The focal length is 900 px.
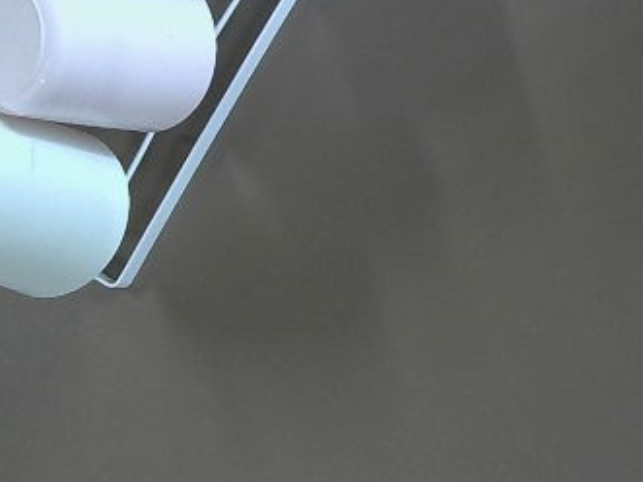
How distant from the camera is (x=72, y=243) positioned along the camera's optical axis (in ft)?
1.23

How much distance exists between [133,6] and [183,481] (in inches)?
9.68

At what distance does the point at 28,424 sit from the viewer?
500 millimetres

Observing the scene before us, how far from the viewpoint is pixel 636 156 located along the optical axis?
1.400 feet

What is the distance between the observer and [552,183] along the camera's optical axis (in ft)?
1.43

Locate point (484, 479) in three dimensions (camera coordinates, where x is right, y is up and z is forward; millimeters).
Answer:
(78, -113, 435)

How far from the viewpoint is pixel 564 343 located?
0.43 meters

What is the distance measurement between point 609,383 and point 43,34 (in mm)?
291

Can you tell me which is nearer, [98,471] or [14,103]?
[14,103]

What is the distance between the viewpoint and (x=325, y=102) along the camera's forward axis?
18.50 inches

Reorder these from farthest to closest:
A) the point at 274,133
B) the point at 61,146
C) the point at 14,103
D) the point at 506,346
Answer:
1. the point at 274,133
2. the point at 506,346
3. the point at 61,146
4. the point at 14,103

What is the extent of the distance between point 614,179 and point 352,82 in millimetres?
141

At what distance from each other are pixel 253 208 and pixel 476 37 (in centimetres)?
14.5

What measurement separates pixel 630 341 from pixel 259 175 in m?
0.20

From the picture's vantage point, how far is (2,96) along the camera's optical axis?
1.109 ft

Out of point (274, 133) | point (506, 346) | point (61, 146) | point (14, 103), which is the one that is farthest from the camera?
point (274, 133)

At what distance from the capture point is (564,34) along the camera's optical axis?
0.44 meters

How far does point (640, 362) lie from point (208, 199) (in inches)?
9.12

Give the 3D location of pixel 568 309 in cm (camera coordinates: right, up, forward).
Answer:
(11.8, -3.3, 43.0)

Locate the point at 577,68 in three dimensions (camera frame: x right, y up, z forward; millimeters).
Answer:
(127, 85, 437)

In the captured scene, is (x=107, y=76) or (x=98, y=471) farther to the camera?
(x=98, y=471)

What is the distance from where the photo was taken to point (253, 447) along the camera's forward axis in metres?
0.47

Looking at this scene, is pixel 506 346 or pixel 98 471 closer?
pixel 506 346
